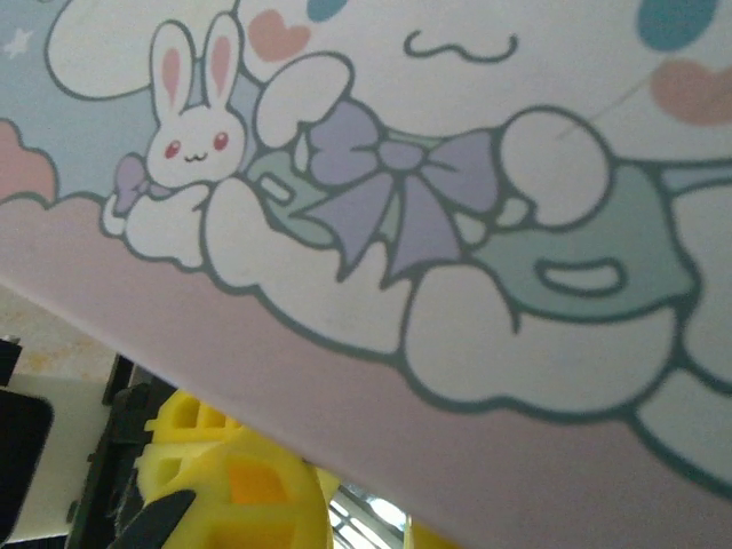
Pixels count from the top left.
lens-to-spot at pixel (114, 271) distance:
2.9 inches.
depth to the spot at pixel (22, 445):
5.3 inches.
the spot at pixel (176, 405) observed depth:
5.7 inches.
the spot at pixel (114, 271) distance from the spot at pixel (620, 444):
3.0 inches.
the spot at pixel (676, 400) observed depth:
1.9 inches.
